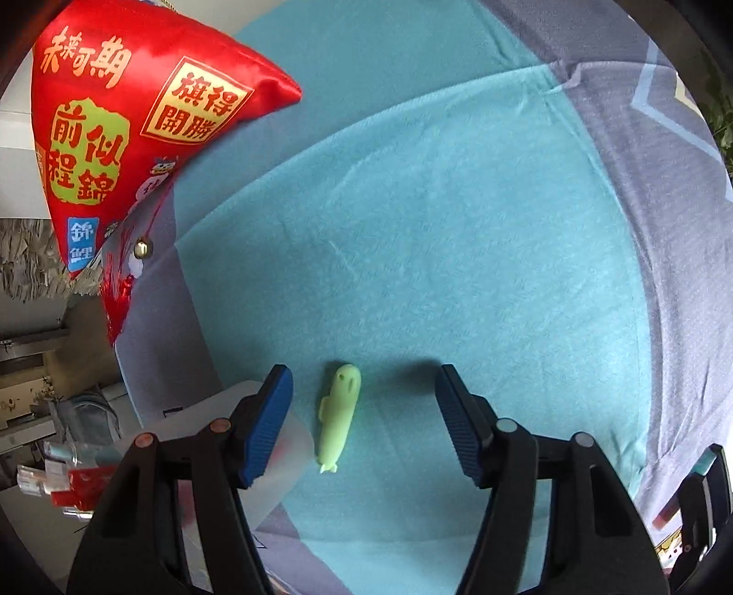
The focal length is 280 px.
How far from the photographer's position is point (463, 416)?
83mm

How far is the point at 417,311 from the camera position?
0.401ft

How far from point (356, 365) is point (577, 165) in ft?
0.479

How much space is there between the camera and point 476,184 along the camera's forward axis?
0.357 ft

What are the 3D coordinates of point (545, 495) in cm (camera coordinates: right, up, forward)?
(10.2, -11.4, 10.7)

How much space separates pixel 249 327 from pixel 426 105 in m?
0.150

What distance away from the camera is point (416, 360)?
0.408 ft

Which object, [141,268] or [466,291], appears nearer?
[466,291]

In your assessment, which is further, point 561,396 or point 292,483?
point 292,483

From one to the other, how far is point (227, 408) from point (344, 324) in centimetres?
7.3

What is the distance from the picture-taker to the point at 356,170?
0.123 m

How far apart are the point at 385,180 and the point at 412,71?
0.221 feet

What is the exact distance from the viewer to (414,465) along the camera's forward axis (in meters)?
0.129

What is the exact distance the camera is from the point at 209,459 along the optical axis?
0.058 meters

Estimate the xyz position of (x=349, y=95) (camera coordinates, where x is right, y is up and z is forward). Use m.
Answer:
(-0.010, 0.107, 0.120)

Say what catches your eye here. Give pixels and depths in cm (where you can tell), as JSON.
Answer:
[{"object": "translucent frosted pouch", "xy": [280, 457], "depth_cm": 12.1}, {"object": "pale green fish-shaped eraser", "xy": [337, 419], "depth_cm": 12.9}, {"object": "tassel", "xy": [117, 298]}, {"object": "teal cloth", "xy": [435, 229], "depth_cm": 11.6}]

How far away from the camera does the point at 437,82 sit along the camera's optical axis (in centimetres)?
10.6

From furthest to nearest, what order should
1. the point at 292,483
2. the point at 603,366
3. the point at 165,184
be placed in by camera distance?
the point at 165,184, the point at 292,483, the point at 603,366
